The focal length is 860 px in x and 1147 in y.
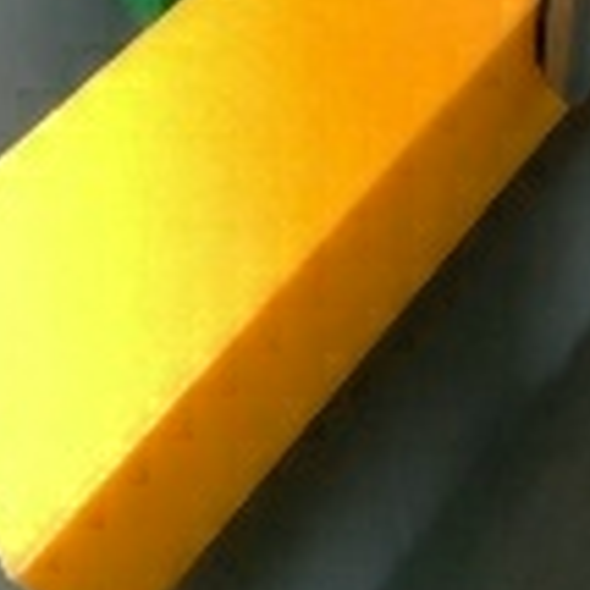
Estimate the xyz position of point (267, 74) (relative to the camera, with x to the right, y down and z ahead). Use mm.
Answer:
(-4, -22, 114)

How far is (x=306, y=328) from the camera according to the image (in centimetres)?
11.5

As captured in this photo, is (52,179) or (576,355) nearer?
(52,179)

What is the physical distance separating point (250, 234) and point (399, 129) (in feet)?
0.07

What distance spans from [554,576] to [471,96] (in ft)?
0.20

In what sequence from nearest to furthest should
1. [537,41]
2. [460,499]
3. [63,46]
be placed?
[537,41]
[460,499]
[63,46]

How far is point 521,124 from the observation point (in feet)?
0.43

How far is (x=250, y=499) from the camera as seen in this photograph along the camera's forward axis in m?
0.16

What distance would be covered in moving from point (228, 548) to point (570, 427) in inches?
2.43

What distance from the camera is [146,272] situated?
10.6 centimetres

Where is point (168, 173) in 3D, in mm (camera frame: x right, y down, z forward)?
(-15, -12, 111)

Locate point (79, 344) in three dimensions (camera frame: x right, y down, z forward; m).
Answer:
(-0.024, 0.004, 0.104)

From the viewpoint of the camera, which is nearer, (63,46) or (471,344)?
(471,344)

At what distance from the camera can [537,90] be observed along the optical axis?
12.9cm

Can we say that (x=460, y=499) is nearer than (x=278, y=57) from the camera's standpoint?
No

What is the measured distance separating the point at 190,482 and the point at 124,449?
16 millimetres

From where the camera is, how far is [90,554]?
0.345ft

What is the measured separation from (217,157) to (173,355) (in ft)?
0.07

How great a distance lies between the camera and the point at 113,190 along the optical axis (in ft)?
0.36

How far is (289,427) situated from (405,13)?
0.05 meters

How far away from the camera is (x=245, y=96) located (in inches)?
4.47

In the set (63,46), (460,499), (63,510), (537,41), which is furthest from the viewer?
(63,46)

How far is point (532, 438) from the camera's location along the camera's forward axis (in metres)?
0.15
